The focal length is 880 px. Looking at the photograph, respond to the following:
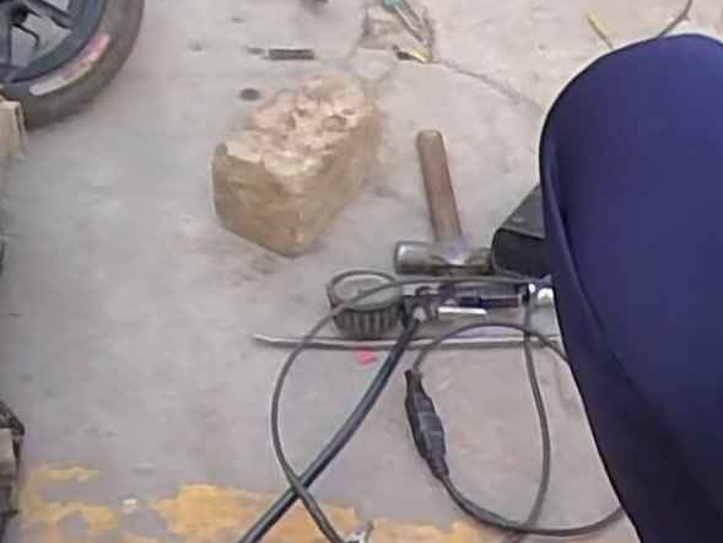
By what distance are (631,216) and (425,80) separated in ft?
2.633

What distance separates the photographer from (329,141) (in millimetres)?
898

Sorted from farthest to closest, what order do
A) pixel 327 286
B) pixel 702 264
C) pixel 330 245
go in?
1. pixel 330 245
2. pixel 327 286
3. pixel 702 264

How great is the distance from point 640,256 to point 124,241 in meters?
0.628

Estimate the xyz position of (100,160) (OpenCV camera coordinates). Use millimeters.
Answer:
(-290, -123, 981)

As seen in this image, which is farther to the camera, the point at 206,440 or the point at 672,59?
the point at 206,440

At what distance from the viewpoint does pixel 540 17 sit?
1.342 metres

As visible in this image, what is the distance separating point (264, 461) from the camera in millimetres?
756

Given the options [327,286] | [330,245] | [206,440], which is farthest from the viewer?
[330,245]

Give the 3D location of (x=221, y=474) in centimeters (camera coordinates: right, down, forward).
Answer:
(-11.7, 17.0, 74.3)

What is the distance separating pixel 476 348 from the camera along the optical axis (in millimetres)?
874

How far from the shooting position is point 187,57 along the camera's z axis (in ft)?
3.679

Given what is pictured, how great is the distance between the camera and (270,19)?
3.948 ft

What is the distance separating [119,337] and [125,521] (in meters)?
0.189

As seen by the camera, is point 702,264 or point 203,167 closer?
point 702,264

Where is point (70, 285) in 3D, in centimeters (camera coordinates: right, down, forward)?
(-28.1, 1.4, 85.5)

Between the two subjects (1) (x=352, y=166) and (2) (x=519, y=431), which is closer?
(2) (x=519, y=431)

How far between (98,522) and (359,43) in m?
0.761

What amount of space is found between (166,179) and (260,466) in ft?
1.259

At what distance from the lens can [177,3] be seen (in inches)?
46.91

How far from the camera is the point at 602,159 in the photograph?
0.433 meters

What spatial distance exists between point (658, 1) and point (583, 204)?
1118 millimetres

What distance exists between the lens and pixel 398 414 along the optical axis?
2.658 feet
